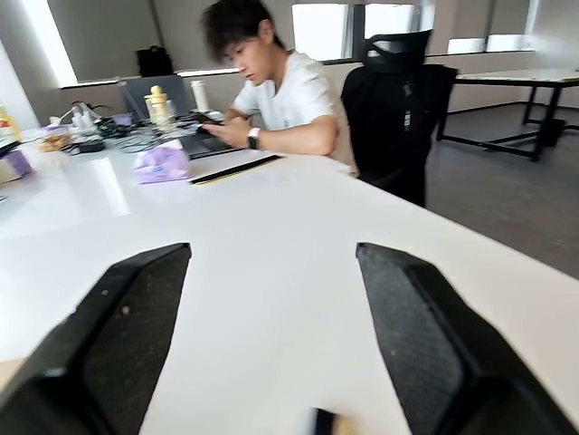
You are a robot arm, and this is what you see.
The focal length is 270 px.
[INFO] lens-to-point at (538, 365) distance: 0.20 m
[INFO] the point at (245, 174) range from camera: 0.64 m
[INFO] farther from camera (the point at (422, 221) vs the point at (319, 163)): The point at (319, 163)
